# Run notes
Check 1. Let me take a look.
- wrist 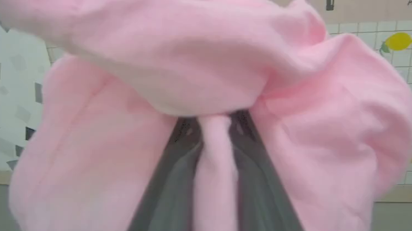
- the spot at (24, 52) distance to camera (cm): 81.9
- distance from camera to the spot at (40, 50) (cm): 80.7
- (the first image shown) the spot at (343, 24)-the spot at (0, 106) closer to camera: spot at (343, 24)
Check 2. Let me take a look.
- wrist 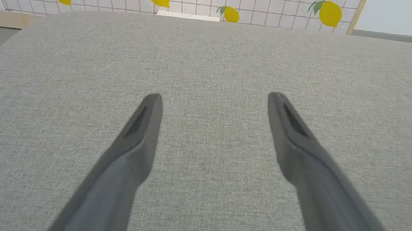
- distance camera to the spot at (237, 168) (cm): 22.2
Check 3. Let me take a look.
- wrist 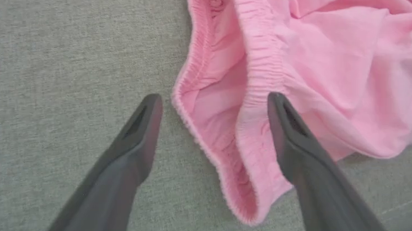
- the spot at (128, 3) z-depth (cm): 18.1
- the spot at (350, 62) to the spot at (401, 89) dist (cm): 4.0
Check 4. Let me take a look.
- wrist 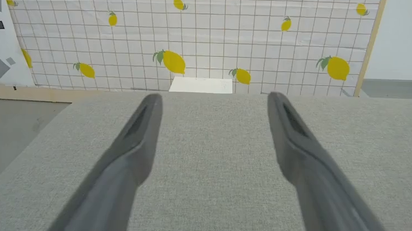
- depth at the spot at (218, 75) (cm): 92.9
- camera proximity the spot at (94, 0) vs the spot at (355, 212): spot at (355, 212)
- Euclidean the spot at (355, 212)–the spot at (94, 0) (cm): 91.8
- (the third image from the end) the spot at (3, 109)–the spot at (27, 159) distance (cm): 7.5
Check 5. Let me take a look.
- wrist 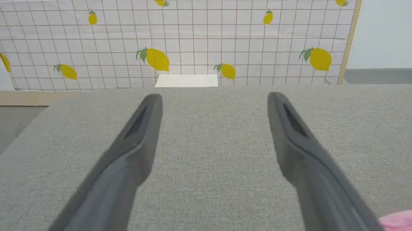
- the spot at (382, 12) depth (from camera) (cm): 97.7
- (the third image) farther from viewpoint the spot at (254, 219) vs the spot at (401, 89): spot at (401, 89)
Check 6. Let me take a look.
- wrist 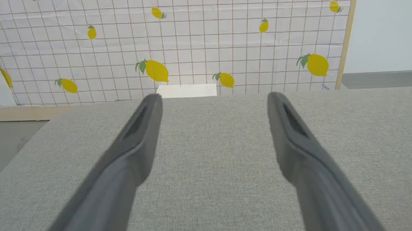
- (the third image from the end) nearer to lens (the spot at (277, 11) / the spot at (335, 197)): spot at (335, 197)
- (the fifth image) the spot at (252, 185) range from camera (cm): 28.8
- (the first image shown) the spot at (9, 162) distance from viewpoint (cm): 104.1
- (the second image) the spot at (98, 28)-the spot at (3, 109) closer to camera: spot at (3, 109)
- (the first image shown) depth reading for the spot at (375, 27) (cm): 65.8
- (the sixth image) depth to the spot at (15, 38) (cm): 84.8
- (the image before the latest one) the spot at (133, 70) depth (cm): 92.4
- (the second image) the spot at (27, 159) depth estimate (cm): 21.5
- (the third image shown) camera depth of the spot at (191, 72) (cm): 16.8
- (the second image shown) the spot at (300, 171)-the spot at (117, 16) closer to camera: spot at (300, 171)
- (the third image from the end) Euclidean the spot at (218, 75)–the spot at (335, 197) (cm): 87.6
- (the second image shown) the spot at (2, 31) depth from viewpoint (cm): 92.6
